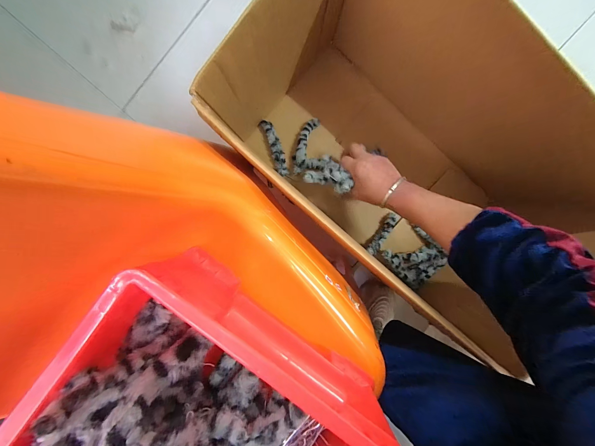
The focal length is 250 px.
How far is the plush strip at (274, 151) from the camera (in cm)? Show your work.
Edge pixels: (263, 119), (284, 176)
Real span ≈ 13.1 cm
Span in the image = √((284 − 263)² + (176 − 119)²) = 61 px
Distance from the camera = focal length × real span ÷ span in the image = 250 × 13.1 ÷ 61 = 53.7 cm
